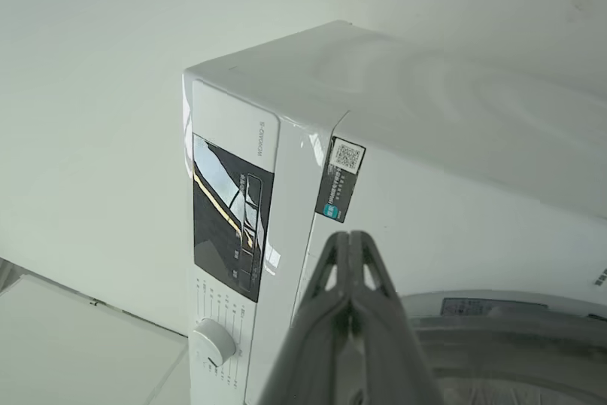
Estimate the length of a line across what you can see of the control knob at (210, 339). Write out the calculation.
Actual size ≈ 5.5 cm
Opposite edges: (198, 324), (228, 359)
Size in pixels = √((228 − 198)² + (359 − 324)²) = 46 px
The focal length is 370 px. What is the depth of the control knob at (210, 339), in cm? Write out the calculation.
Depth = focal length × actual size ÷ size in pixels = 370 × 5.5 ÷ 46 = 44.2 cm
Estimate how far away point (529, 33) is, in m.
0.689
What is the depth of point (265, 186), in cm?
31.2
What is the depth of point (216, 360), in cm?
44.2
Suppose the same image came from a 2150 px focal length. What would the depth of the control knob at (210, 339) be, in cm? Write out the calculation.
Depth = focal length × actual size ÷ size in pixels = 2150 × 5.5 ÷ 46 = 257.1 cm
